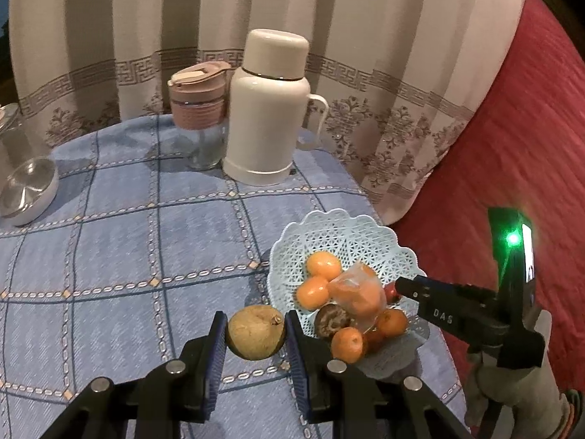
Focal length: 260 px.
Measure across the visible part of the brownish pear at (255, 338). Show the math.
True span ≈ 2.7 cm
Opposite edges: (255, 304), (255, 360)
Span in the image = 360 - 304 = 56 px
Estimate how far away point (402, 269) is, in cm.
31.0
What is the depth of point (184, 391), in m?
0.072
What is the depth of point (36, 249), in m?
0.285
